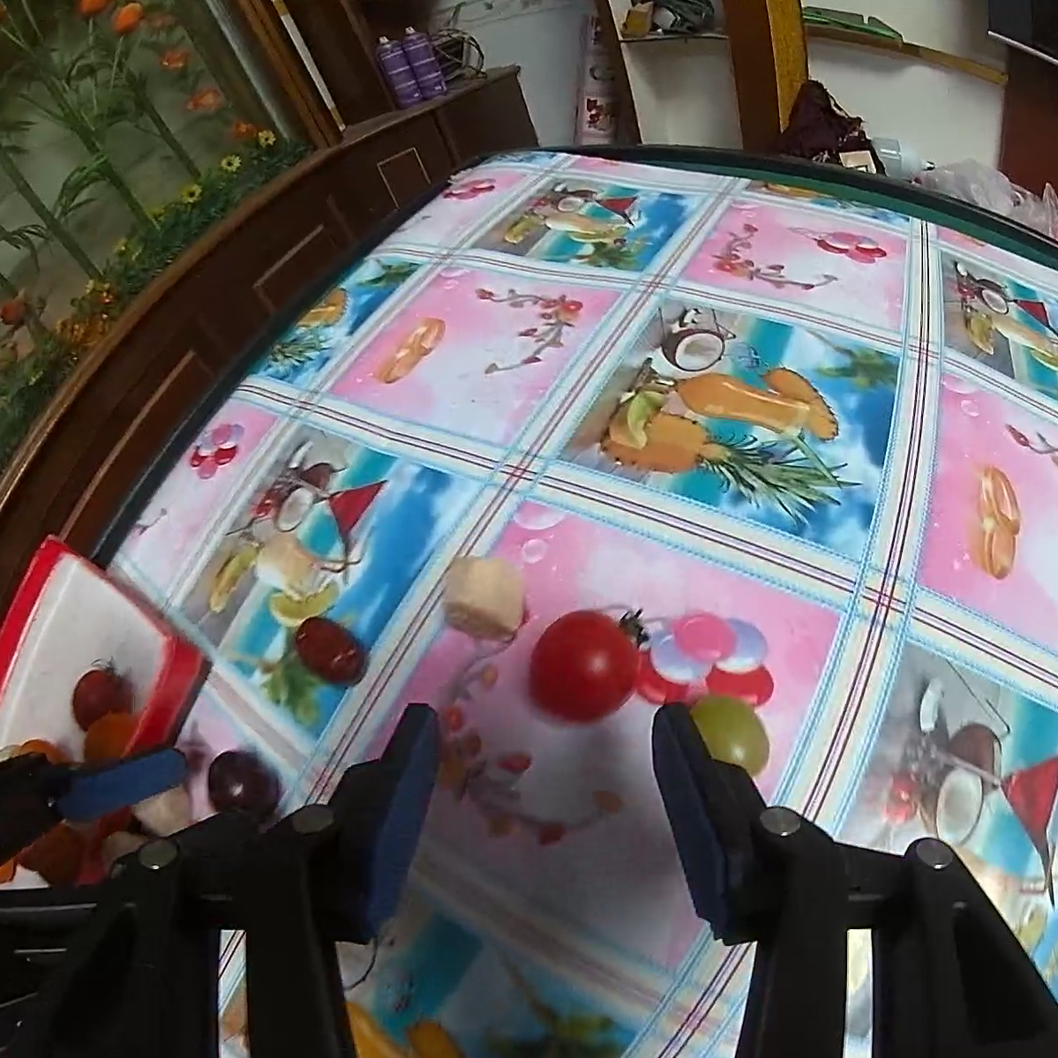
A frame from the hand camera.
Is the red tomato at (585, 659) narrower than a width of 0.05 metres? Yes or no?
Answer:
yes
Imagine sliding the red tomato at (585, 659) to where the green fruit at (737, 739) is: how far left/right, up/down and forward/back does it go, by the camera's axes? Give it in meters.
Answer:
right 0.039 metres / down 0.020 metres / back 0.015 metres
